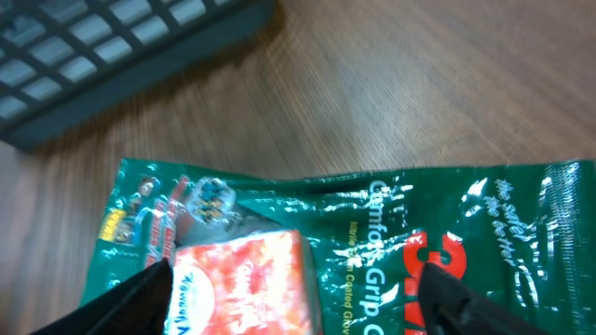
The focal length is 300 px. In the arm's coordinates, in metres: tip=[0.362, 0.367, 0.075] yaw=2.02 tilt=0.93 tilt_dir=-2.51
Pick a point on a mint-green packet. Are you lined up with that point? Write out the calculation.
Mint-green packet: pixel (497, 221)
Going straight down, the gripper lands at: (328, 296)
Error right in the image: about 0.090 m
Error up in the image: about 0.035 m
Image right, in the arm's axes = (cos(yaw), sin(yaw)) = (cos(2.02), sin(2.02)) = (-0.434, 0.901)
Image up, in the arm's axes = (-sin(yaw), cos(yaw)) = (-0.901, -0.434)
Move = error right * image right + error up * image up = 0.090 * (-0.434, 0.901) + 0.035 * (-0.901, -0.434) = (-0.071, 0.066) m
Target = tip + move = (0.362, 0.367) + (-0.071, 0.066) = (0.291, 0.433) m
Length of the move = sqrt((-0.071)^2 + 0.066^2) = 0.097 m
Lined up (within 0.02 m)? 0.097 >= 0.02, so no
